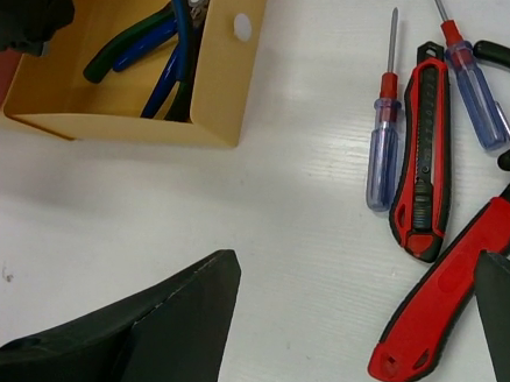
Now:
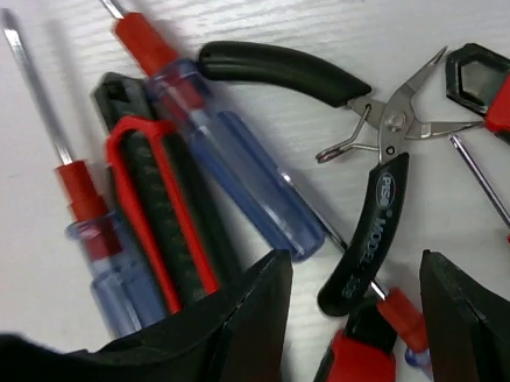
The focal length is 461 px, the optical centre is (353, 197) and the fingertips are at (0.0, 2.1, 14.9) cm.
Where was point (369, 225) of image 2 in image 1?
out of view
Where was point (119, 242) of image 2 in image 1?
[396, 117]
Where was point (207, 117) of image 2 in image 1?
[470, 69]
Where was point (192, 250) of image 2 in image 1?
[435, 129]
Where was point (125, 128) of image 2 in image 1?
[429, 63]
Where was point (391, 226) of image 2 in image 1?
out of view
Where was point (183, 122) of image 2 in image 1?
[457, 68]
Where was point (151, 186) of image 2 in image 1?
[427, 93]
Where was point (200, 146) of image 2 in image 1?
[461, 80]
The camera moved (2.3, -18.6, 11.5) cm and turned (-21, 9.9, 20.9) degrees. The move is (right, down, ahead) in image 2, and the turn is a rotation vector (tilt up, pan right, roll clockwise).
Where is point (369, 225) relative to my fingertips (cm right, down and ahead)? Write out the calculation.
In image 1: out of view, so can't triangulate
Depth ≈ 15.3 cm
Right of the camera = (x - centre x) × depth / focal length = (369 - 353) × 15.3 / 461 = 0.5 cm
Down from the camera = (y - centre y) × depth / focal length = (225 - 197) × 15.3 / 461 = 0.9 cm
From the fingertips = (right, down, depth) - fingertips = (0.5, 0.9, 15.3) - (0.0, 2.1, 14.9) = (0.5, -1.2, 0.4) cm
Is that point where the fingertips would close? maybe
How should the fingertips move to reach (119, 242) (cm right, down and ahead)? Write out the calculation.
In image 1: (396, 117)
Lens distortion: small
With the camera's turn undone = (396, 117) rotated by (21, -9.9, -20.9) degrees = (247, -72)
Shift in y = -72 - 242 = -314 px
Pixels from centre = -72 - 197 = -269 px
Depth = (focal length × move down - pixels from centre × move ahead) / shift = (461 × (-18.6) - (-269) × 11.5) / (-314) = (-8574.6 - (-3093.5)) / (-314) = -5481.1 / (-314) = 17.5 cm
Right of the camera = (x - centre x) × depth / focal length = (119 - 353) × 17.5 / 461 = -8.9 cm
Down from the camera = (y - centre y) × depth / focal length = (242 - 197) × 17.5 / 461 = 1.7 cm
From the fingertips = (right, down, depth) - fingertips = (-8.9, 1.7, 17.5) - (0.0, 2.1, 14.9) = (-8.9, -0.4, 2.6) cm
Is that point where the fingertips would close? no
